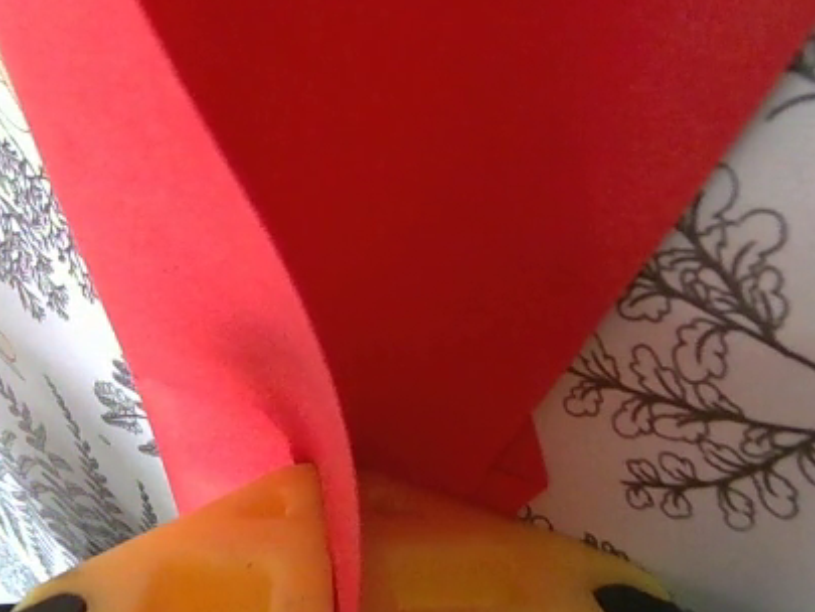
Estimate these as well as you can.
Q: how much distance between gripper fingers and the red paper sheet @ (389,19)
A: 0.064 metres
